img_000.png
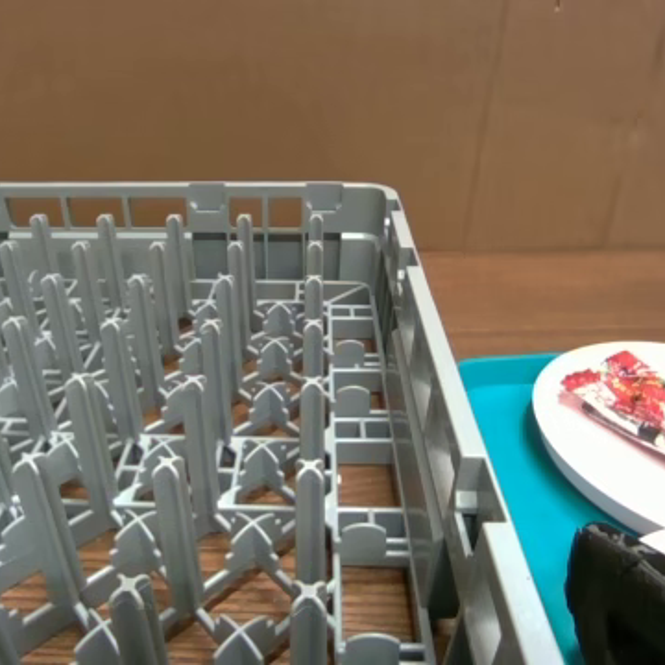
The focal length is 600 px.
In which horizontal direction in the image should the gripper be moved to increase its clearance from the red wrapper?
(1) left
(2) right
(1) left
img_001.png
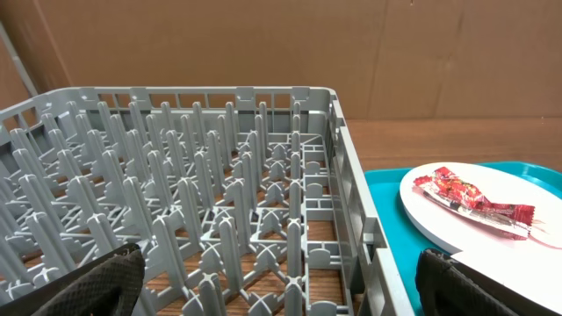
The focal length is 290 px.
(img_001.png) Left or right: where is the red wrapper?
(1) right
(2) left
(1) right
